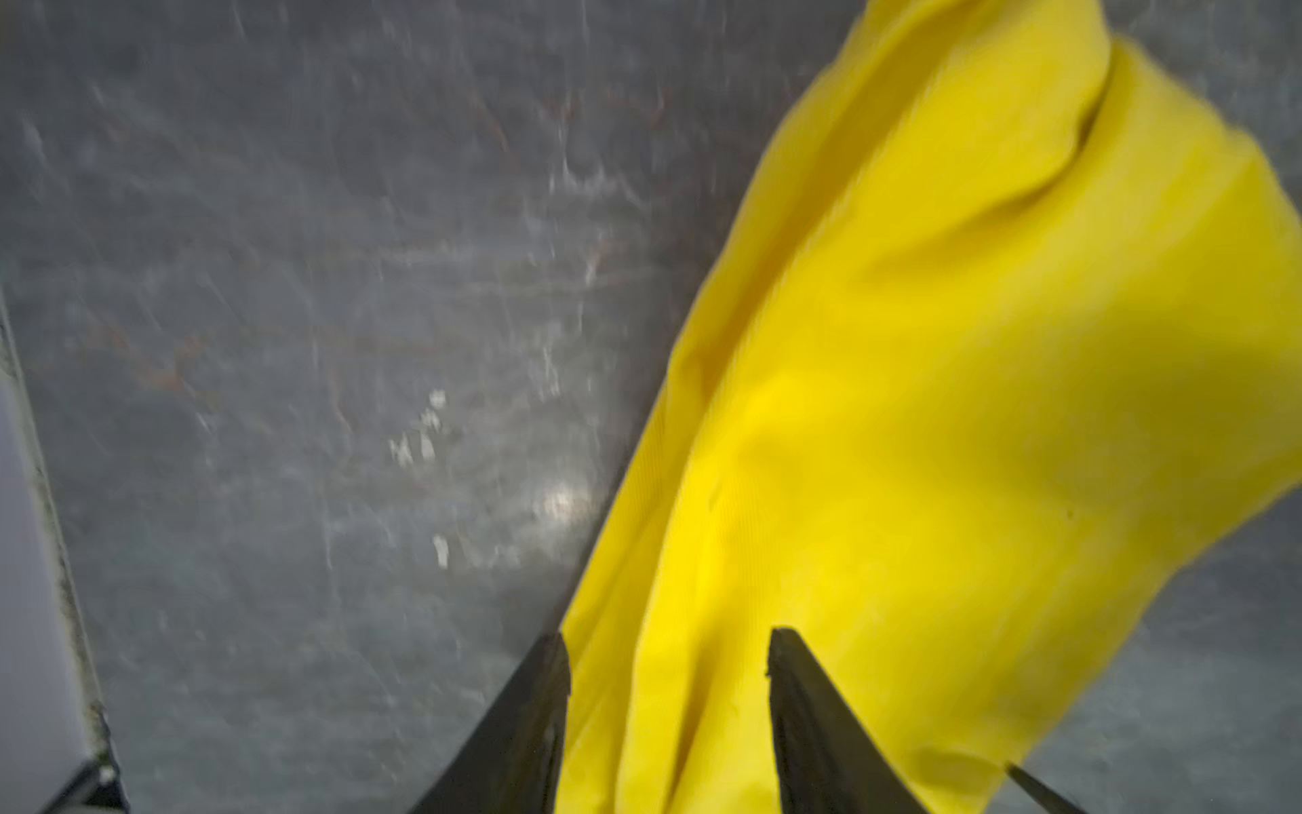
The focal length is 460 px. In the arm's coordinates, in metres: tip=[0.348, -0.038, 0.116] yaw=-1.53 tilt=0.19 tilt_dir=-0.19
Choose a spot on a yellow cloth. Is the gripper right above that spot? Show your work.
Yellow cloth: at (951, 395)
Where the gripper would land: (644, 470)
Gap right in the image ≈ 0.114 m
Gap up in the image ≈ 0.028 m
Image right, in the arm's axes = (cos(yaw), sin(yaw)) = (cos(-1.53), sin(-1.53)) = (0.041, -0.999)
Image up, in the arm's axes = (-sin(yaw), cos(yaw)) = (0.999, 0.041)
Move = gap right * image right + gap up * image up = 0.114 * (0.041, -0.999) + 0.028 * (0.999, 0.041) = (0.033, -0.113) m
New position = tip + move = (0.348, -0.038) + (0.033, -0.113) = (0.381, -0.151) m
Length of the move = sqrt(0.033^2 + (-0.113)^2) = 0.118 m
Lined up (within 0.02 m)? 0.118 >= 0.02, so no
